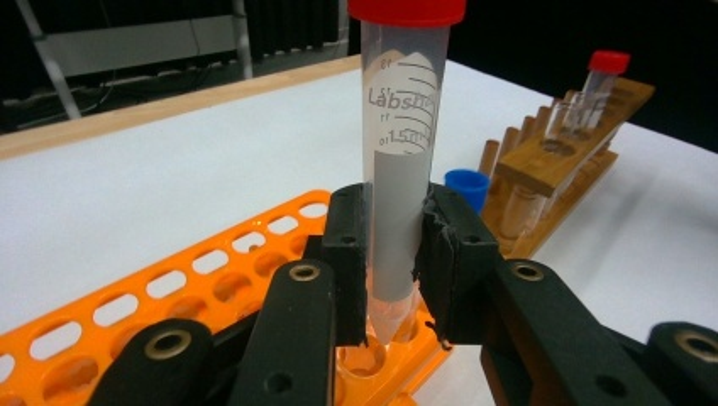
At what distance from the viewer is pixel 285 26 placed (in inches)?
89.77

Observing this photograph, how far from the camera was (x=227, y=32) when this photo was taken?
166.9cm

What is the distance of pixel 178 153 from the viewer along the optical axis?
1.144 ft

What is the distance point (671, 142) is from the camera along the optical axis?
44.7 cm

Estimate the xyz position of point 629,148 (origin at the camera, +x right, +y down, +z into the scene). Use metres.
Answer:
(0.320, -0.065, 0.428)

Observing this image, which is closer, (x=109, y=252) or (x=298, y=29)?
(x=109, y=252)

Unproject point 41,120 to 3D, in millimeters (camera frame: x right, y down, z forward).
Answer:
(-1366, -356, 1573)

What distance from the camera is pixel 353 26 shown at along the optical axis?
1512 millimetres

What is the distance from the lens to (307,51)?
2470 mm

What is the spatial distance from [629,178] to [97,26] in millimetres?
1978

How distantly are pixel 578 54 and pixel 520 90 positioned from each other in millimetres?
516

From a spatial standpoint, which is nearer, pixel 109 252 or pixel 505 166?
pixel 505 166

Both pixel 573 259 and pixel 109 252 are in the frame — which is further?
pixel 573 259

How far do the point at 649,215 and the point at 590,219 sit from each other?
62mm

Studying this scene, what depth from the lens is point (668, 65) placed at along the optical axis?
769 mm

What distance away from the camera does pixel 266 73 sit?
2132 mm

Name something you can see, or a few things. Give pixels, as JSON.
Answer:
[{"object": "orange rack", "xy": [170, 286]}, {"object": "red cap", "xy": [407, 10]}]

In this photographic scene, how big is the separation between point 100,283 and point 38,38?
1489 millimetres
